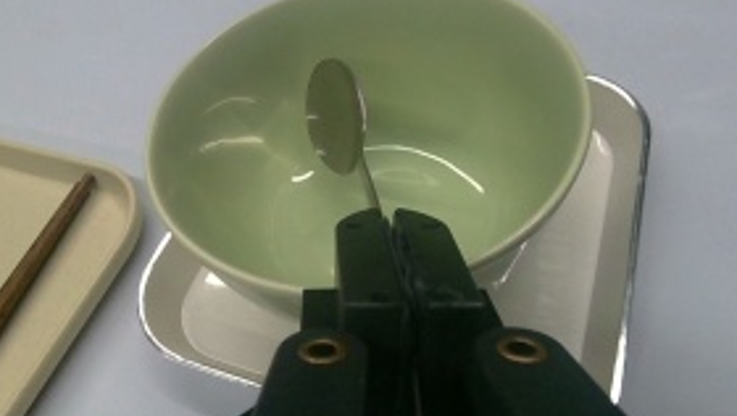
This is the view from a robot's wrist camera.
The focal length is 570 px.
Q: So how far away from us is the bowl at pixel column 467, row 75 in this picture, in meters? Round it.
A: Approx. 0.20 meters.
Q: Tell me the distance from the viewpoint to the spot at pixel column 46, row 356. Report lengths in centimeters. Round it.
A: Approx. 18 centimeters.
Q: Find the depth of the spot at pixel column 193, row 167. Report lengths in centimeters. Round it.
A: Approx. 17 centimeters.
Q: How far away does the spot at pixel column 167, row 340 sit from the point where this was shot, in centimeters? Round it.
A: Approx. 18 centimeters.
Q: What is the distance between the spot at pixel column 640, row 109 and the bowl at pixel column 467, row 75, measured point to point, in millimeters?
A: Approx. 64 millimeters.
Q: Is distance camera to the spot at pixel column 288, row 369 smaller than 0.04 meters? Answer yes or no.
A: No.
